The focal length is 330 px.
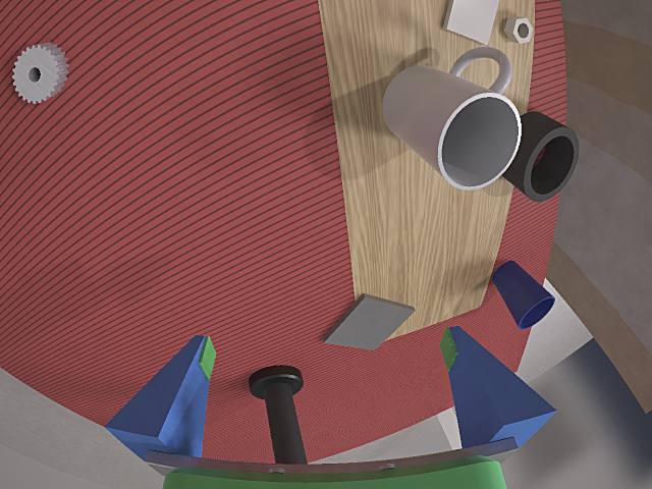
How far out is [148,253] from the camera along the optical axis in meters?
0.310

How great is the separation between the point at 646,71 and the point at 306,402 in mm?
925

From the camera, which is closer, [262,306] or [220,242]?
[220,242]

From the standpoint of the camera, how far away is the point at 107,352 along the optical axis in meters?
0.389

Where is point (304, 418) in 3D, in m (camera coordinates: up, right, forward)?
(-0.381, -0.048, 0.658)

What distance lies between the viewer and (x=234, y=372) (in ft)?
1.575

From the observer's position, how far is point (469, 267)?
0.456 m

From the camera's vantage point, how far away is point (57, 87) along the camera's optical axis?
178 millimetres

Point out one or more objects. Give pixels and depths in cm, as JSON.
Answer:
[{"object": "cup", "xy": [522, 294], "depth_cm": 42.3}, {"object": "gear", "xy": [48, 67], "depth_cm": 16.2}, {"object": "tile", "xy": [472, 18], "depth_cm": 22.9}, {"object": "mug", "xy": [471, 132], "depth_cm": 26.5}, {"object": "nut", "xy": [523, 30], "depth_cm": 24.2}]

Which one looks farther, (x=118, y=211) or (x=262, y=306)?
(x=262, y=306)

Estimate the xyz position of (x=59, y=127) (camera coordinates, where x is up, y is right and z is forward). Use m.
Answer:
(0.100, -0.228, 0.207)

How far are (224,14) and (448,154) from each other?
21.9 centimetres

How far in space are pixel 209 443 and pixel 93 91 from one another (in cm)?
76.5

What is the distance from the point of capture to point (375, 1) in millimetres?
214

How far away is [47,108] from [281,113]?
0.209 m

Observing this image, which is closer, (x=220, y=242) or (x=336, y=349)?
(x=220, y=242)

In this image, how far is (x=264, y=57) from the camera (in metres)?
0.227

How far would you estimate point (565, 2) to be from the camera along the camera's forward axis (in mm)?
429
